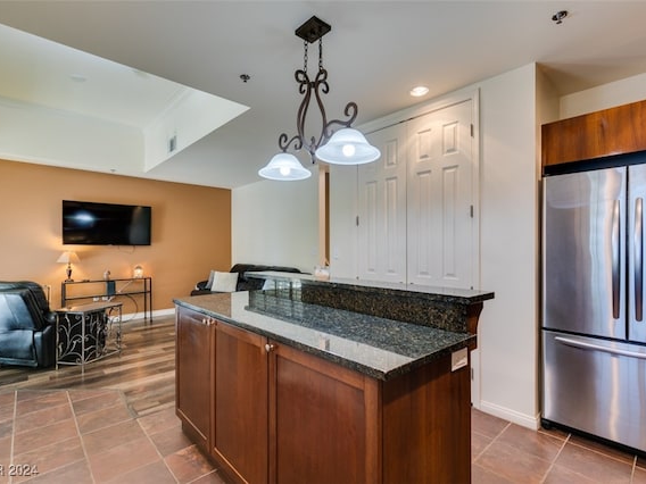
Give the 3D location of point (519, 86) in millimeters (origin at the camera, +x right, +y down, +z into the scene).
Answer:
(1423, -1122, 2296)

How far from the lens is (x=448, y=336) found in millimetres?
1312

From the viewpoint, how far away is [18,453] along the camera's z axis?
2171 mm

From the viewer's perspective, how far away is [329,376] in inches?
46.0

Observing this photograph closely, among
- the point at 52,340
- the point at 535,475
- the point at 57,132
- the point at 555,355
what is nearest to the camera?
the point at 535,475

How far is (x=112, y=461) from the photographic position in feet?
6.78

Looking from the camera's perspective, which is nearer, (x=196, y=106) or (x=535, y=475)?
(x=535, y=475)

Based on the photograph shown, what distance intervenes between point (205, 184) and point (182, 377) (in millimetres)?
5092

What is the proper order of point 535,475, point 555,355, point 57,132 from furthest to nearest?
point 57,132 > point 555,355 > point 535,475

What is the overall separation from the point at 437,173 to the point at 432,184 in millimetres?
102

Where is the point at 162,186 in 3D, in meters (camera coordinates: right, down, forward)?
(-3.03, -1.05, 6.35)

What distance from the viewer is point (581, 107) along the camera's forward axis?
262 centimetres

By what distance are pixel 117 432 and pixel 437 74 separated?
3.48m

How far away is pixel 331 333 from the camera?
140 centimetres

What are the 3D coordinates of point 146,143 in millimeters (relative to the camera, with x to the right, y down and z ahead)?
(-2888, -1617, 5512)

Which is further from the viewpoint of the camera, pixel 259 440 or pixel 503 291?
pixel 503 291

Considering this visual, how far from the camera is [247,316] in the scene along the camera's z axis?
5.74 ft

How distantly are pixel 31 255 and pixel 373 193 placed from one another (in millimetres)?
5292

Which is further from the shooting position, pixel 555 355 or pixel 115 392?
pixel 115 392

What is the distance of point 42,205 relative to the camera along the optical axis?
5.26 metres

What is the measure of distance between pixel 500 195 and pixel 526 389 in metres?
1.42

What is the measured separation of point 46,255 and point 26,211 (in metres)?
0.69

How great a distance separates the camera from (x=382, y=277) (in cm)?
320
